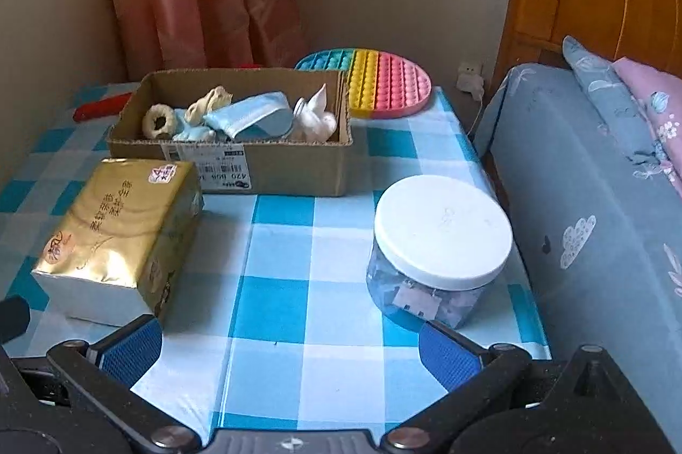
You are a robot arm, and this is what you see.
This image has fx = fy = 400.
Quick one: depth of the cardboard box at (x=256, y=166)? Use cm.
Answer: Close to 34.9cm.
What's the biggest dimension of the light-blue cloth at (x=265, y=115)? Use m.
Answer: Roughly 0.074m at its longest.
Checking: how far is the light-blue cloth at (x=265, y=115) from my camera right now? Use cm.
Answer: The light-blue cloth at (x=265, y=115) sits about 33.8cm away.
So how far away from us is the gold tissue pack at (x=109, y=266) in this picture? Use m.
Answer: Approximately 0.246m.
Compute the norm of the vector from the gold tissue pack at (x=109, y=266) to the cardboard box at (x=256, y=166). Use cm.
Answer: I'd say 15.8cm.
